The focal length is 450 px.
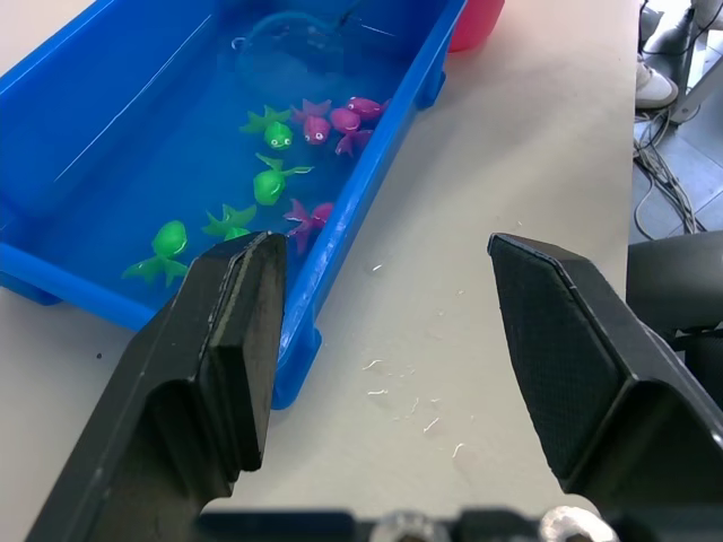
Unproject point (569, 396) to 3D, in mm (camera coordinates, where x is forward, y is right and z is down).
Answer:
(65, 30, 19)

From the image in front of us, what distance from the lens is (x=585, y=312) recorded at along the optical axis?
62 mm

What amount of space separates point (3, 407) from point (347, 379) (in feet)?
0.532

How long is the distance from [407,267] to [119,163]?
0.618 ft

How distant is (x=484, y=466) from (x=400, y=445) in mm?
41

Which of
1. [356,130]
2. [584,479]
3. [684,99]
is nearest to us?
[584,479]

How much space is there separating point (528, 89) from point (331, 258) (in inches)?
11.13

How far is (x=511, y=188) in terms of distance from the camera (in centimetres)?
31.1

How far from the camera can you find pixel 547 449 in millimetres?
73

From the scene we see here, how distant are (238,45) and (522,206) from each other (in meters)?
0.234

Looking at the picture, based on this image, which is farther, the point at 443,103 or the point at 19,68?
the point at 443,103

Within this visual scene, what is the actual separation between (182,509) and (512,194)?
0.292 meters

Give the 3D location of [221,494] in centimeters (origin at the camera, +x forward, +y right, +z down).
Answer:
(6.6, -2.1, 3.3)

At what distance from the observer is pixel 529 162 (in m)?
0.326

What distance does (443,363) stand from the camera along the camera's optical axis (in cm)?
24.0

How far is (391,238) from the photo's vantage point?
0.277 metres

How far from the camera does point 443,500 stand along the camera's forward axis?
20.5cm

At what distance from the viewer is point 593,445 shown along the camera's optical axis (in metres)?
0.061

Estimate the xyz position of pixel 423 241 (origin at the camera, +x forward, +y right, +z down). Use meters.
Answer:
(0.279, 0.037, -0.018)

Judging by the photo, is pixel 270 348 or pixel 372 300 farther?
pixel 372 300

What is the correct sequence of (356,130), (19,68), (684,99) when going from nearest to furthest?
(19,68) → (356,130) → (684,99)

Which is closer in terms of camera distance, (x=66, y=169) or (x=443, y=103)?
(x=66, y=169)

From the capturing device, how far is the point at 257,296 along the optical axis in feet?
0.215
